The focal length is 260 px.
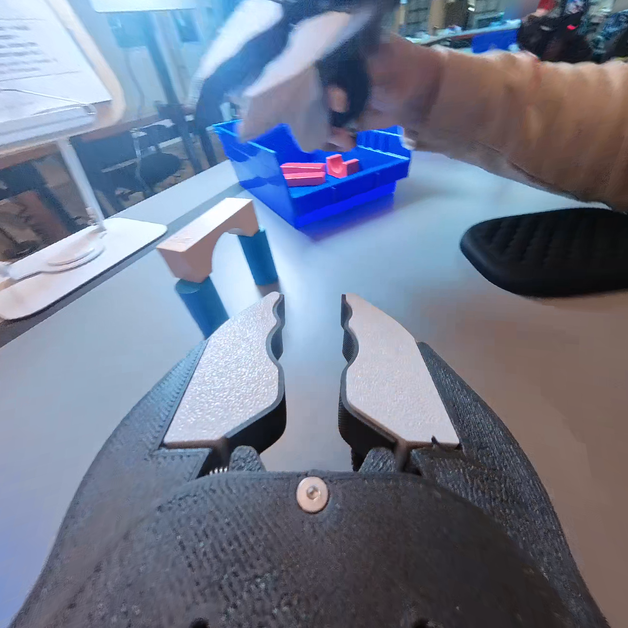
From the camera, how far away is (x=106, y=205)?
5.451 ft

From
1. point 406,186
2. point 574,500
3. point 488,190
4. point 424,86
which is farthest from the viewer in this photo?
point 406,186

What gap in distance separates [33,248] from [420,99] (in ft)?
9.73

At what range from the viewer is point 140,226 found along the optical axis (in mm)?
439

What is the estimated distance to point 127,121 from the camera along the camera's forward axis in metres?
1.38

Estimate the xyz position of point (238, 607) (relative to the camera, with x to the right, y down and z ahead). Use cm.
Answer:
(-1.1, 4.2, 3.8)

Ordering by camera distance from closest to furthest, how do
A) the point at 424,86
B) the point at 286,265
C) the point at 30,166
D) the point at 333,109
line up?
the point at 333,109, the point at 424,86, the point at 286,265, the point at 30,166

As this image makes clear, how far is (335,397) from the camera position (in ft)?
0.64

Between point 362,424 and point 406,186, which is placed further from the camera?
point 406,186

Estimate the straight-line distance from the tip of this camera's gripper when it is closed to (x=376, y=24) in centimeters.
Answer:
15.8

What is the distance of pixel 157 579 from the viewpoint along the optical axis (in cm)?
4.0

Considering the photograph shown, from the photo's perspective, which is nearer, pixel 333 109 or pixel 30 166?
pixel 333 109

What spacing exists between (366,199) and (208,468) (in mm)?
420

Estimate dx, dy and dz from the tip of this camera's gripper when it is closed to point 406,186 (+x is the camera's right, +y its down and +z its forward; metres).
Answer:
(0.159, -0.210, 0.307)

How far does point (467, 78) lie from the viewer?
226 millimetres

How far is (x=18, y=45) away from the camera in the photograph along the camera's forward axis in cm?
27.8

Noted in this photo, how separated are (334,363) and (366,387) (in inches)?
5.56

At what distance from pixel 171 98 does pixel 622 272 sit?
814mm

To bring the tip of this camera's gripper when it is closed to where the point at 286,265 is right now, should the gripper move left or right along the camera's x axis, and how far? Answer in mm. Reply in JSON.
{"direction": "left", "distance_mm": 34}

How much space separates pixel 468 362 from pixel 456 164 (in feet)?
1.52

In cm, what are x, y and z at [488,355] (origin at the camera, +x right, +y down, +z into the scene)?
(13.7, 3.2, 20.7)

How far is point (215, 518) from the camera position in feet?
0.15

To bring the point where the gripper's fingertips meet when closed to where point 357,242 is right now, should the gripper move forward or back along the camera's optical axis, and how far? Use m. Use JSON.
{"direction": "forward", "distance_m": 0.198}

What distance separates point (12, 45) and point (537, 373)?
582 millimetres

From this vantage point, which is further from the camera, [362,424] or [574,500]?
[574,500]

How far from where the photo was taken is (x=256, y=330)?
0.10 metres

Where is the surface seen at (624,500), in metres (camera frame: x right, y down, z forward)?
(0.162, 0.097, 0.138)
